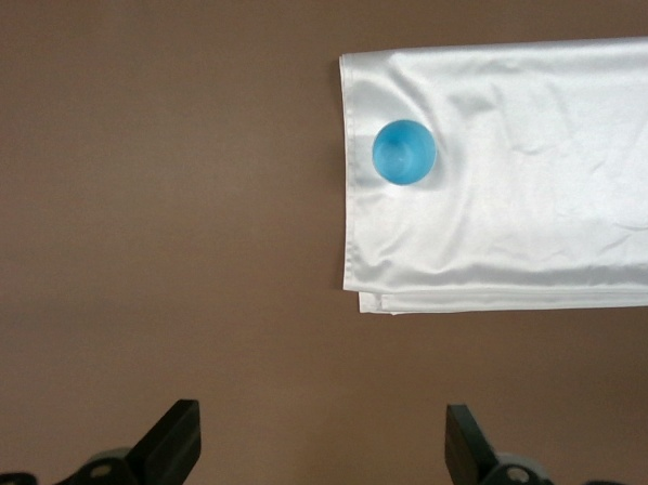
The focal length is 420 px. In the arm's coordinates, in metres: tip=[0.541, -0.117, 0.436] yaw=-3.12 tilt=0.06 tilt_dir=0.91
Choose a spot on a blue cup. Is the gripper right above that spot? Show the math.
Blue cup: at (403, 146)
Spot straight below the gripper: (355, 266)
Gap right in the image ≈ 0.060 m
Gap up in the image ≈ 0.151 m
Image right, in the arm's axes = (cos(yaw), sin(yaw)) = (cos(-3.12), sin(-3.12)) = (-1.000, -0.022)
Image up, in the arm's axes = (-sin(yaw), cos(yaw)) = (0.022, -1.000)
Move = gap right × image right + gap up × image up = 0.060 × (-1.000, -0.022) + 0.151 × (0.022, -1.000) = (-0.057, -0.152) m
Goal = tip + move = (0.541, -0.117) + (-0.057, -0.152) = (0.484, -0.269) m
Distance to move = √((-0.057)² + (-0.152)²) = 0.162 m
Lined up (within 0.02 m)? 0.162 ≥ 0.02, so no
